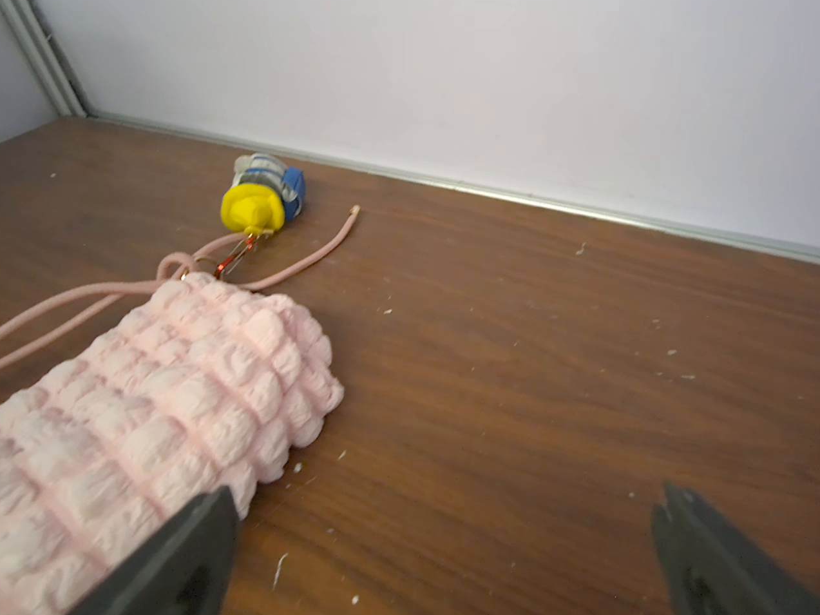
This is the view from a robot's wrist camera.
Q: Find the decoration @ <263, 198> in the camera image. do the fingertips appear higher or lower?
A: lower
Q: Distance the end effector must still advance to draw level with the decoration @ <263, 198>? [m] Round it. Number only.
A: 0.36
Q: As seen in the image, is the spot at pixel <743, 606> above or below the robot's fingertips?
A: below
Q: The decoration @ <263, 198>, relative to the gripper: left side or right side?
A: left
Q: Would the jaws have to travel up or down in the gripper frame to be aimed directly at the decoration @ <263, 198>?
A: down
